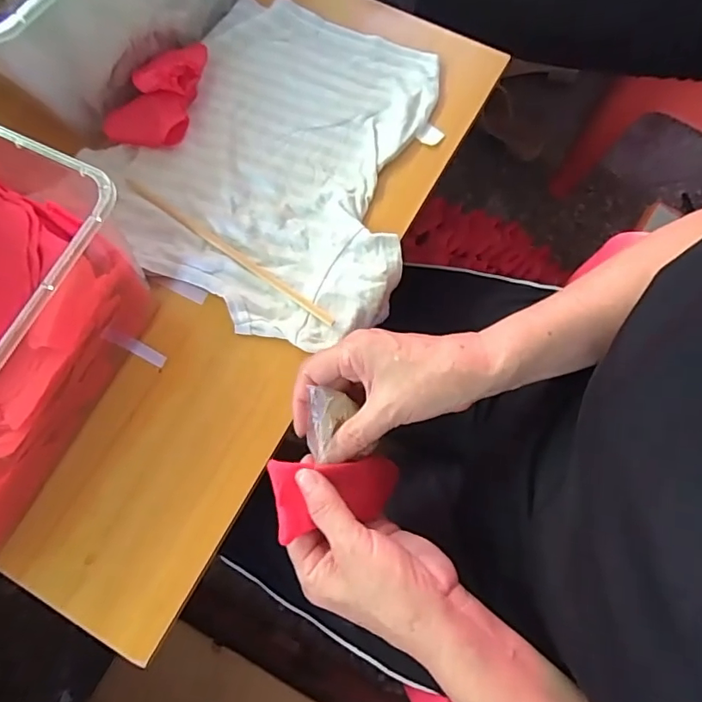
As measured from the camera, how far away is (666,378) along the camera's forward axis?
0.746 ft

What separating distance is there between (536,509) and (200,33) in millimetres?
511

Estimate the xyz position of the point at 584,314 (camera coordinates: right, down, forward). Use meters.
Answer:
(0.147, -0.023, 0.328)

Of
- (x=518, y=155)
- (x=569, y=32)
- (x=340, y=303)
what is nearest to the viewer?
(x=340, y=303)

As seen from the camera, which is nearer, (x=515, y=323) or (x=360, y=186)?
(x=515, y=323)

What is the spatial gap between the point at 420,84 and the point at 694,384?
0.383 meters

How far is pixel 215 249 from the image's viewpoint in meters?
0.438

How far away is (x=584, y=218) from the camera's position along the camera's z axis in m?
1.013

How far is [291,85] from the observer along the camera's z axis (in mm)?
492

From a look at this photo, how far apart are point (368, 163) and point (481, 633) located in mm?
371

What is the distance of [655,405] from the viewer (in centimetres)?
22.9

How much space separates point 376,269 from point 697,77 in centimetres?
58.6

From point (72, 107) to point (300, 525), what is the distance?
391mm

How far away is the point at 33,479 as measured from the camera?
356 millimetres

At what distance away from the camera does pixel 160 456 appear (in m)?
0.401

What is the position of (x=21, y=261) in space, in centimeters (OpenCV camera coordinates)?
(-24.3, -6.6, 38.5)

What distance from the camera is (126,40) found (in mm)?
433

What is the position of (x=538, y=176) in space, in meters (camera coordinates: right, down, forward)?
(0.380, -0.352, 1.055)

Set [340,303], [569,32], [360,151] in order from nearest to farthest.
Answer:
[340,303]
[360,151]
[569,32]

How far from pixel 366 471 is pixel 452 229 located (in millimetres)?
631

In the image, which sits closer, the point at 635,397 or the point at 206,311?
the point at 635,397

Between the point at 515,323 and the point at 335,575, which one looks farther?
the point at 515,323

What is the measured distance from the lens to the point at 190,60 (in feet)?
1.533
